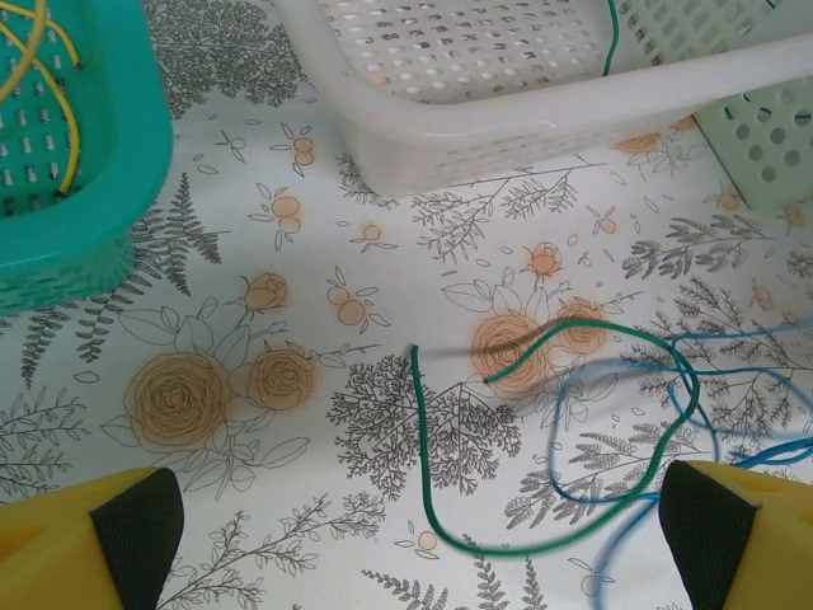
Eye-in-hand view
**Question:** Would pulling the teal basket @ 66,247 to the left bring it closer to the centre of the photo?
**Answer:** no

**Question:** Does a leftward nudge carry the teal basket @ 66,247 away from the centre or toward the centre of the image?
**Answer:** away from the centre

